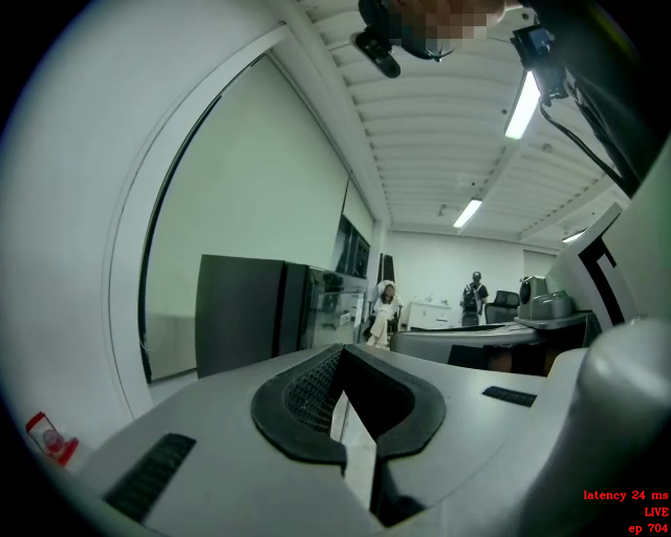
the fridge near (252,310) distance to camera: 0.26 m
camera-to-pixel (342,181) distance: 2.06 m
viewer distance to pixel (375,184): 2.73 m
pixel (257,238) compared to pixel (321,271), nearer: pixel (321,271)
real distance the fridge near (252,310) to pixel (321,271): 0.14 m
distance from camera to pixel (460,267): 3.67 m
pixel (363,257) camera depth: 3.45 m
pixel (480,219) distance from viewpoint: 2.94 m
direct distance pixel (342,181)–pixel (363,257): 1.78 m
